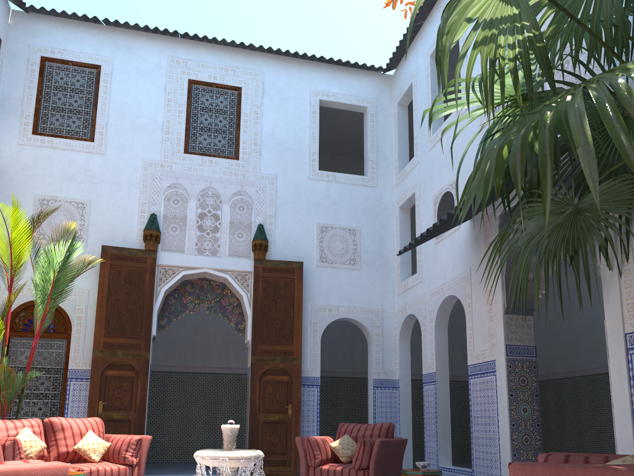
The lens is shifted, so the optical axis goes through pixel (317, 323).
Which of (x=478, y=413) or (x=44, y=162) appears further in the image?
(x=44, y=162)

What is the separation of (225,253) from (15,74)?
3.04 metres

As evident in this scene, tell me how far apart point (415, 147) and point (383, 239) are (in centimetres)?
114

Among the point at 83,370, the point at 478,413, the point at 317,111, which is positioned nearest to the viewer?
the point at 478,413

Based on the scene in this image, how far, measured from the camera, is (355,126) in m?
8.53

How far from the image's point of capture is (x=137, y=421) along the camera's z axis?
18.6 ft

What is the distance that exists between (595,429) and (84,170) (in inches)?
296

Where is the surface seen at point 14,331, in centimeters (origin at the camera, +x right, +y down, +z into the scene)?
(-314, 8, 562)

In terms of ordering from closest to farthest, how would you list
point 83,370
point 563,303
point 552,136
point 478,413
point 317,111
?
point 552,136 → point 478,413 → point 83,370 → point 317,111 → point 563,303

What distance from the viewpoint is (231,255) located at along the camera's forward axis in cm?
629

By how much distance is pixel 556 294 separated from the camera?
345 inches

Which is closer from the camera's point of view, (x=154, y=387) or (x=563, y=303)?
(x=154, y=387)

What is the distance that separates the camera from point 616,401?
3192 millimetres

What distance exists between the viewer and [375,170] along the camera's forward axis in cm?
695

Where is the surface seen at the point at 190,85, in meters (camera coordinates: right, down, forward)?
(-1.53, -2.88, 6.55)

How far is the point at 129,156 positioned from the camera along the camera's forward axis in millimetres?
6216

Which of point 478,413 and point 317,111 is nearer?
point 478,413

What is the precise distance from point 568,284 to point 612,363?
5.73 metres

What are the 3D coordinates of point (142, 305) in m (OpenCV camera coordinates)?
(-1.89, -0.19, 5.88)

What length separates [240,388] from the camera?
8.33m

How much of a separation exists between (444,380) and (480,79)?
11.7 ft

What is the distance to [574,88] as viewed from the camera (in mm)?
1973

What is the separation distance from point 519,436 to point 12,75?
21.1ft
